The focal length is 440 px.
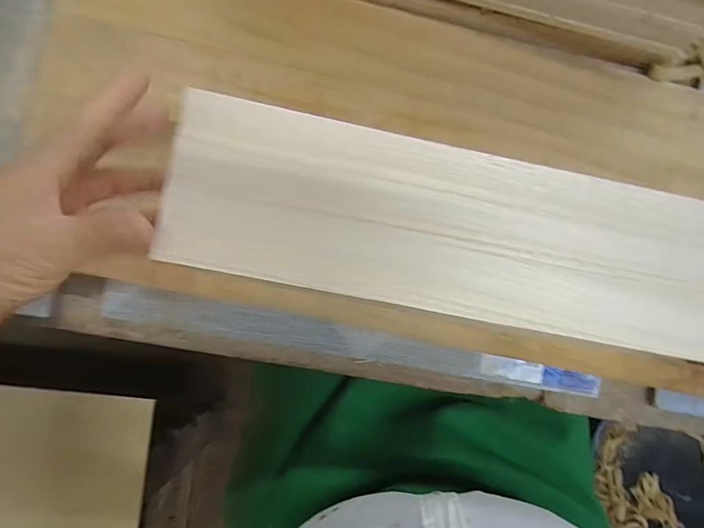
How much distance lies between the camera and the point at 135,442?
0.580m

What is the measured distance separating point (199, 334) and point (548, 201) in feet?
0.896

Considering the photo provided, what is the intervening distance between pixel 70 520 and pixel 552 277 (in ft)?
2.150

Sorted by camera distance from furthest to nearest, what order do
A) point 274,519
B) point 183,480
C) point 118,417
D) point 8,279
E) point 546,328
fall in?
1. point 183,480
2. point 118,417
3. point 274,519
4. point 546,328
5. point 8,279

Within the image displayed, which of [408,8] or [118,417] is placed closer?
[408,8]

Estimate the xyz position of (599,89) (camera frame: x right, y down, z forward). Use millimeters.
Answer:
(206, -144, 354)

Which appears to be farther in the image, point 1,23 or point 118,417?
point 118,417

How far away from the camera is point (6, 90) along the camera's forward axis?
373mm

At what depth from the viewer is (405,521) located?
0.266 m

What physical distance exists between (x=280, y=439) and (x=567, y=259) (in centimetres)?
28.2

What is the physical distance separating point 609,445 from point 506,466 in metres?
0.817

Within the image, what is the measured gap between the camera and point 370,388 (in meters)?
0.390

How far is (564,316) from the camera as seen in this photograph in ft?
0.778

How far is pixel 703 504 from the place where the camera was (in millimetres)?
978

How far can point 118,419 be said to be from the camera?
57.6 centimetres

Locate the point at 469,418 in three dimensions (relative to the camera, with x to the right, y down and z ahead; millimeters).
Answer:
(109, 142, 380)

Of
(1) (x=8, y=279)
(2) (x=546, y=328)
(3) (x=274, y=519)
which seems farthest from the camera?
(3) (x=274, y=519)

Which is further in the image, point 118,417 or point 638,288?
point 118,417

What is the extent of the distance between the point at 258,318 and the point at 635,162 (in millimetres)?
342

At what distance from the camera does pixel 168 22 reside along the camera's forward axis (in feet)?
1.162

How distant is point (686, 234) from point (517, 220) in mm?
103

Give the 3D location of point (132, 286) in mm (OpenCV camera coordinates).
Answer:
(-166, 19, 355)

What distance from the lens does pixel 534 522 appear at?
0.782 ft
